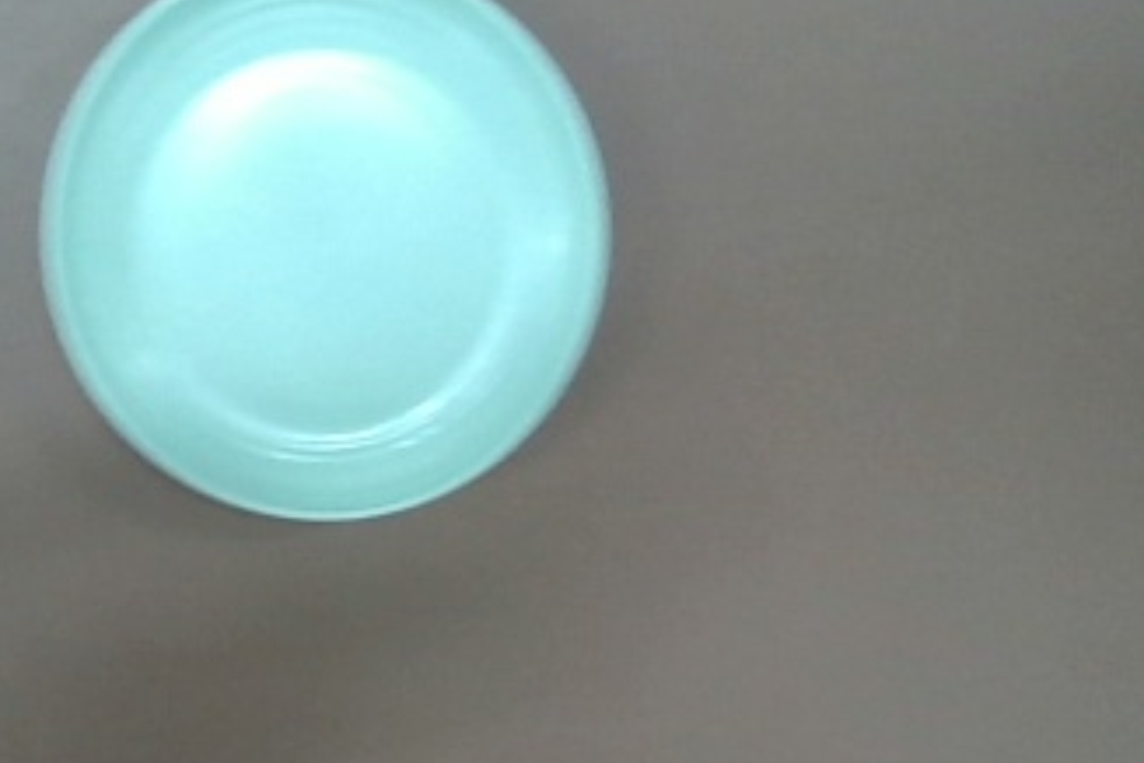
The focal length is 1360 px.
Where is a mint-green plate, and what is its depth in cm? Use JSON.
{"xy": [327, 215], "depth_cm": 49.5}
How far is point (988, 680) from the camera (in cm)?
59.7
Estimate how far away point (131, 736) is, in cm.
54.1
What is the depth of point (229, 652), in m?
0.538
